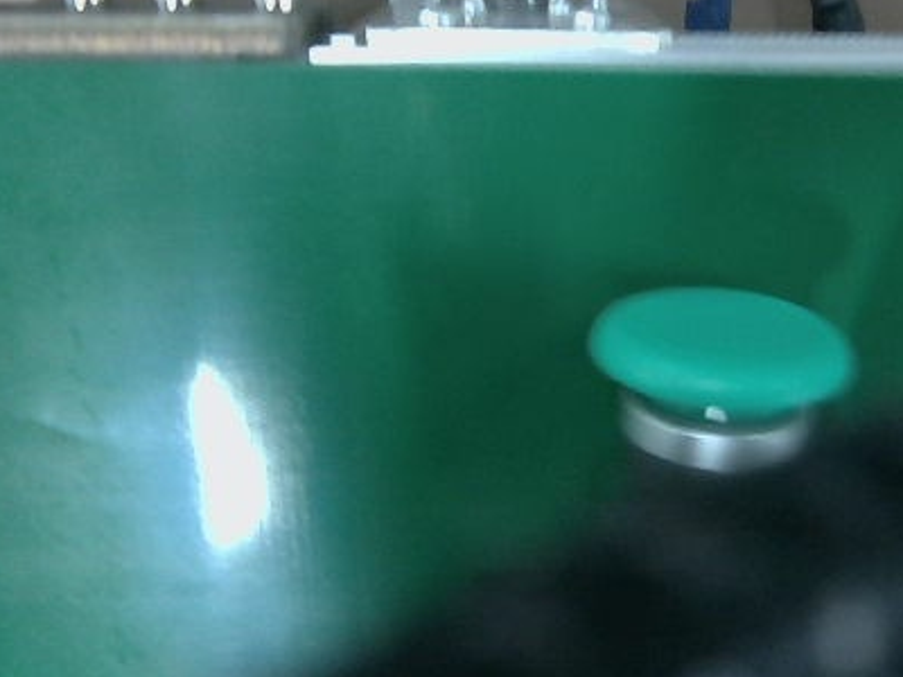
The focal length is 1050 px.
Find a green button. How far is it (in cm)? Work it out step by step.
Position in the image: (743, 355)
Opposite edges: (592, 355), (852, 355)
Span in pixels = 852 − 592 = 260 px
Physical span ≈ 4.1 cm
Distance = focal length × physical span ÷ span in pixels = 1050 × 4.1 ÷ 260 = 16.6 cm
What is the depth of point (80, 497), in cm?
18.0
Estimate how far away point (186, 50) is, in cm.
15.6
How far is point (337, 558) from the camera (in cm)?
18.7
